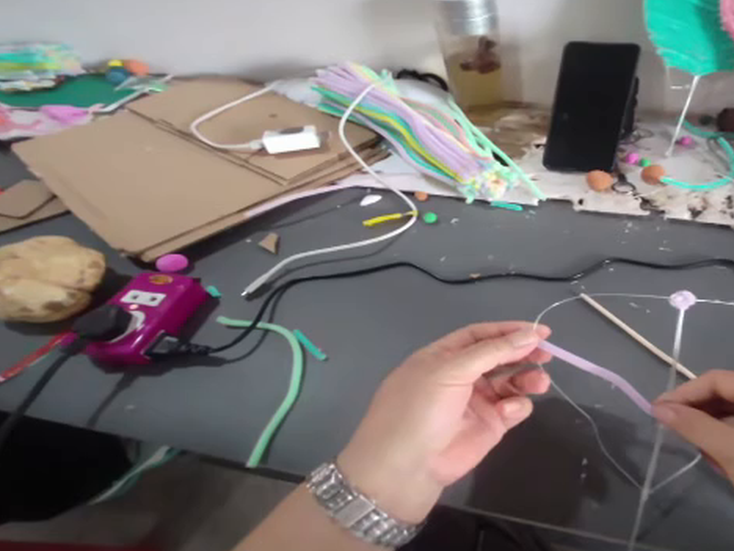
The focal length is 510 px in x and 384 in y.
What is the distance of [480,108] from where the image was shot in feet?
2.156

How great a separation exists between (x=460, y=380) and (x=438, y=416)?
2.5 cm

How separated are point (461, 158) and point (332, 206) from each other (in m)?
0.156

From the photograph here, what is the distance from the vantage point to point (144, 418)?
440mm

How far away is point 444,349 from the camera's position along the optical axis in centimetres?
30.5

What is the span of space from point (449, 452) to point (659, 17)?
20.86 inches

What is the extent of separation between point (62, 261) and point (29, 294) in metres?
0.042

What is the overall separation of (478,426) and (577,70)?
45.2 centimetres

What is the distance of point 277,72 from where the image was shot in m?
0.777

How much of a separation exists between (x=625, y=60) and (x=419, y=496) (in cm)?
51.9

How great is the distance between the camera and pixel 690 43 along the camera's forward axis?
1.411 feet

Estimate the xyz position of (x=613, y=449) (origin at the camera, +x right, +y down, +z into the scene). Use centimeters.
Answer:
(16.1, 15.5, 30.9)

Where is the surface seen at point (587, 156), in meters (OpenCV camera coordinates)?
(0.222, -0.162, 0.481)

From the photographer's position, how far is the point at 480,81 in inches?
23.33

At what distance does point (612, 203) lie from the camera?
468 millimetres

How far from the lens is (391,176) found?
1.878 feet

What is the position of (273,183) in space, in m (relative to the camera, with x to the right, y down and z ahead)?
(-0.090, -0.129, 0.589)

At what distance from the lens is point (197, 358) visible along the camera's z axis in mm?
459
